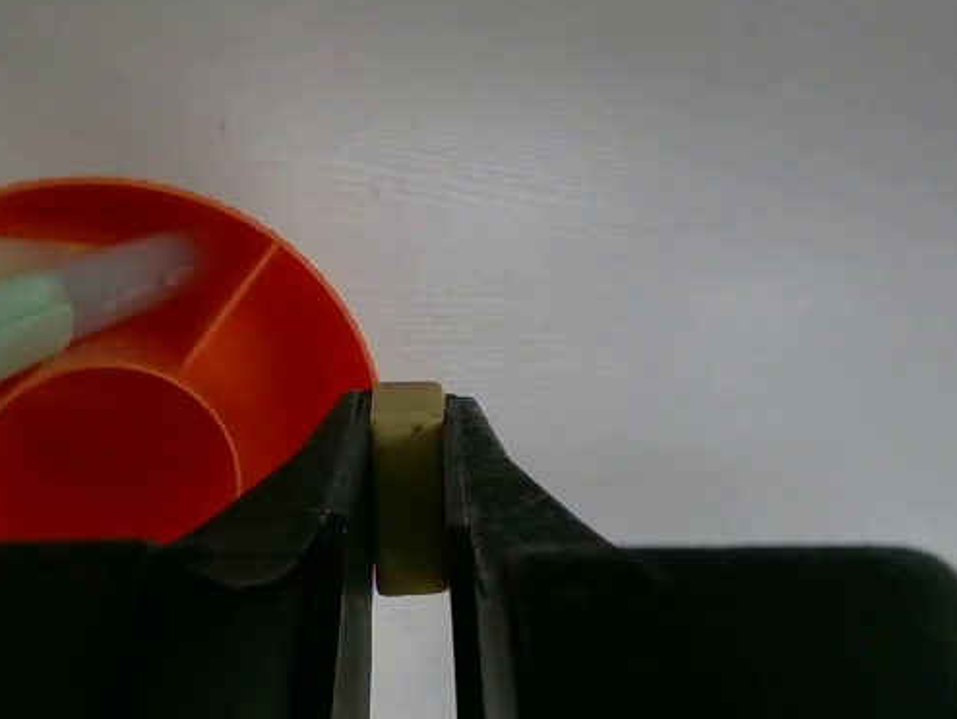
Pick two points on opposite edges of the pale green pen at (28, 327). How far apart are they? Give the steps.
Actual size ≈ 2.0 cm
Opposite edges: (14, 278), (38, 362)
Size in pixels = sqrt((38 - 14)^2 + (362 - 278)^2) = 87 px
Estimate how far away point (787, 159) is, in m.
0.383
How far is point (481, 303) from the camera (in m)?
0.332
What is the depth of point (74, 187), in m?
0.185
